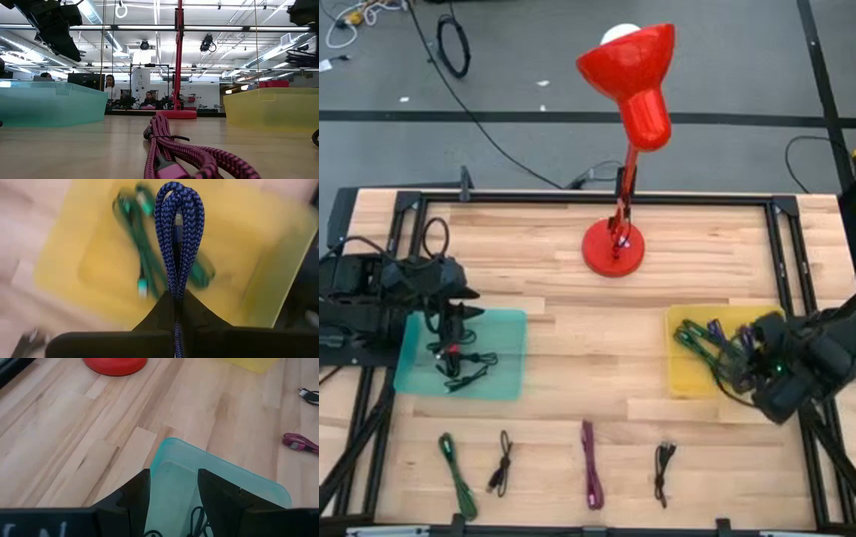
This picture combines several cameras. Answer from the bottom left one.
[request] what correction lines the end effector up with the teal tray at (259,482)? horizontal and vertical
(Unit: cm)
[reply] right: 12.8, down: 6.5
[request] Looking down the gripper's axis, how far ahead of the tips is the teal tray at (259,482) in cm? Number only.
[reply] 10.0
